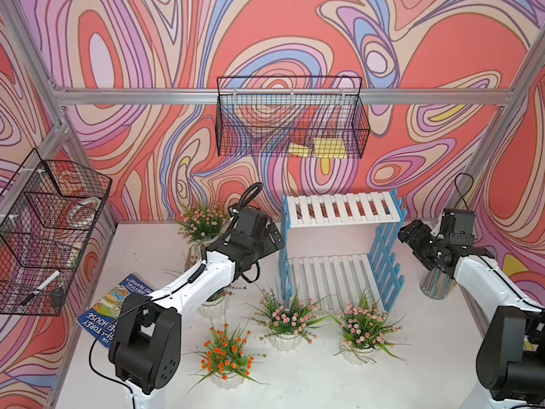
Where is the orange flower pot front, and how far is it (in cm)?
(222, 361), 75.0 cm
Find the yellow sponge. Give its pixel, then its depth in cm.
(322, 150), 85.0 cm
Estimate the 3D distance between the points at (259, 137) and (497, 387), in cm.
83.0
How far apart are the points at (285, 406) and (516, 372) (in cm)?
50.3
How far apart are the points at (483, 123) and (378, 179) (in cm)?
31.9
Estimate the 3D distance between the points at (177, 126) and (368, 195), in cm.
57.2
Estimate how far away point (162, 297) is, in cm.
54.0
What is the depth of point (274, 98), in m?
0.902
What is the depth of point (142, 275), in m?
1.068
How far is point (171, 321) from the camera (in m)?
0.499
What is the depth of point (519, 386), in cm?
49.1
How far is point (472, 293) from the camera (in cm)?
62.7
